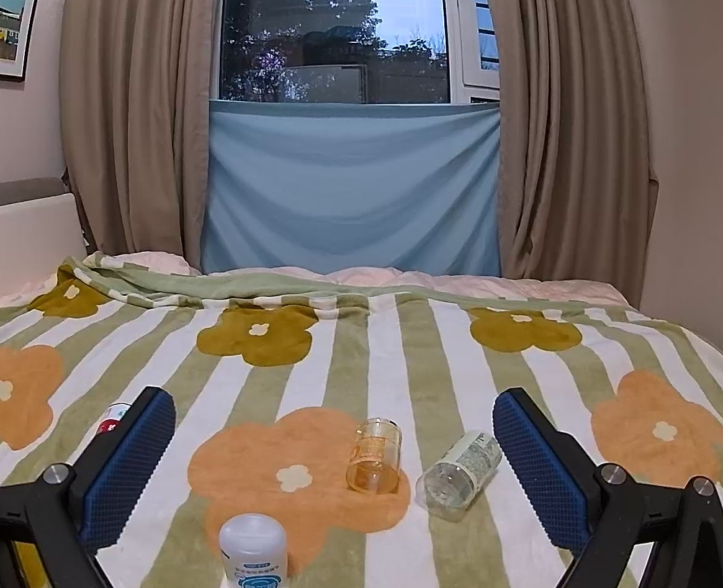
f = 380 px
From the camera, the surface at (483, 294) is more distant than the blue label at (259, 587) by 74 centimeters.
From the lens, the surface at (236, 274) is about 95 centimeters away.
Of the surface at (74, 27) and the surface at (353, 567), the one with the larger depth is the surface at (74, 27).
